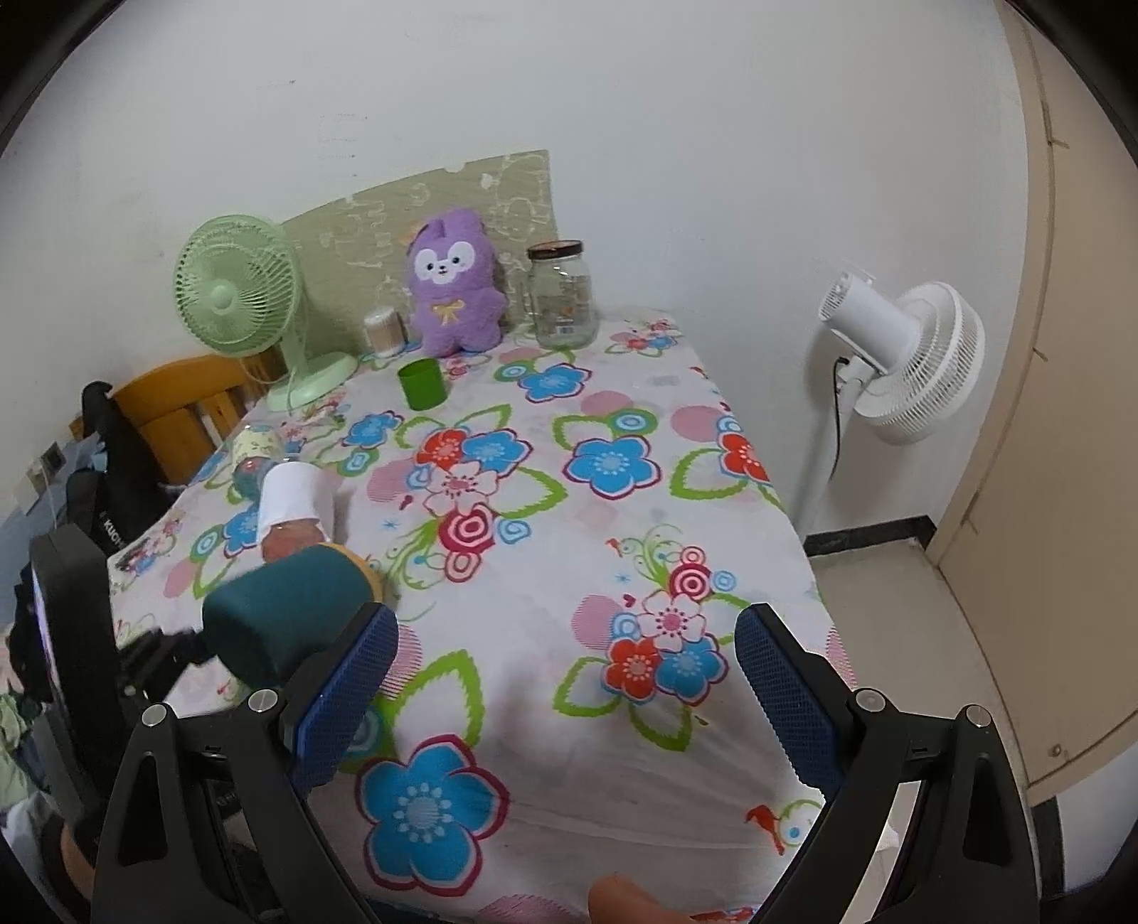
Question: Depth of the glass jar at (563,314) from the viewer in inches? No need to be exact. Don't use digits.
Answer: Twenty-one inches

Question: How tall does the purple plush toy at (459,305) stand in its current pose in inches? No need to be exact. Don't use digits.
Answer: Seven inches

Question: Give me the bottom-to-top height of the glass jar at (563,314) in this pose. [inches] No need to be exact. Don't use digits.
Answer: Five inches

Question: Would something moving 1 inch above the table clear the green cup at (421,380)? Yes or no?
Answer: No

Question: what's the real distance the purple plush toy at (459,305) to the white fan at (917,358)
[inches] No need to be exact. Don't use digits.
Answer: Twenty-six inches

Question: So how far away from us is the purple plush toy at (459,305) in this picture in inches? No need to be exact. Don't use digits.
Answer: Twenty-two inches

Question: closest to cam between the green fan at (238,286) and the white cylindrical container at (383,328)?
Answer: The green fan

